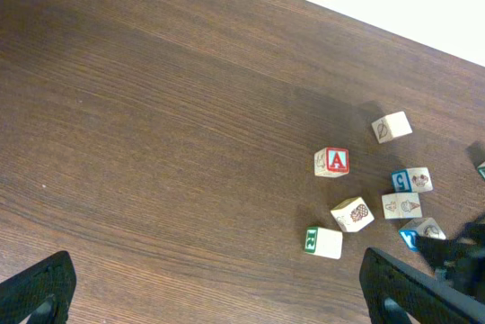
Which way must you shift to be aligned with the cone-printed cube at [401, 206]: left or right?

Right.

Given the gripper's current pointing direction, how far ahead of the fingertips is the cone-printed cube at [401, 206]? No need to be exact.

9 in.

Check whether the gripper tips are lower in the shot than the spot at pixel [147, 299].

No.

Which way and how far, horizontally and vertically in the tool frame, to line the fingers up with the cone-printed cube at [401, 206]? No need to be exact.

9 in right and 5 in down.

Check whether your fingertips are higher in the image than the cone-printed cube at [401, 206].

No.

